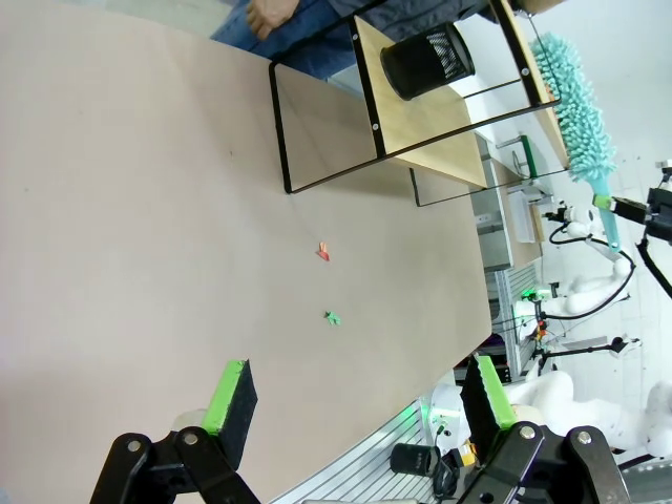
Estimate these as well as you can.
[request] From where this photo was taken, how far away is the shelf at <441, 116>? Tell me briefly.
[reply] Along the camera's viewing axis, the shelf at <441, 116> is 586 millimetres out.
[request] camera-to-pixel <648, 170> minus camera-to-pixel <87, 216>? Tell me briefly.
[reply] How much farther pixel <648, 170> is than pixel <87, 216> from the camera: 2295 millimetres.
[request] Would you say pixel <636, 182> sits under 1000 millimetres away from the camera?
[reply] no
[request] What margin of depth does pixel <315, 145> have over pixel <124, 385>? Tell me briefly.
[reply] Seen from the camera, pixel <315, 145> lies further off than pixel <124, 385> by about 275 millimetres.
[request] Find the depth of pixel <34, 426>. Tell me briefly.
[reply] Measured from the camera, pixel <34, 426> is 221 millimetres away.
[request] what depth is pixel <400, 96> at
Tell me briefly.
[reply] The camera sees pixel <400, 96> at a depth of 470 millimetres.
[request] Can you measure pixel <648, 170> to the shelf at <441, 116>? Tell me briefly.
[reply] The shelf at <441, 116> lies at a distance from pixel <648, 170> of about 3421 millimetres.
[request] Please estimate how far pixel <400, 96> lies from pixel <124, 385>. Tell me briefly.
[reply] The estimated distance from pixel <124, 385> to pixel <400, 96> is 468 millimetres.
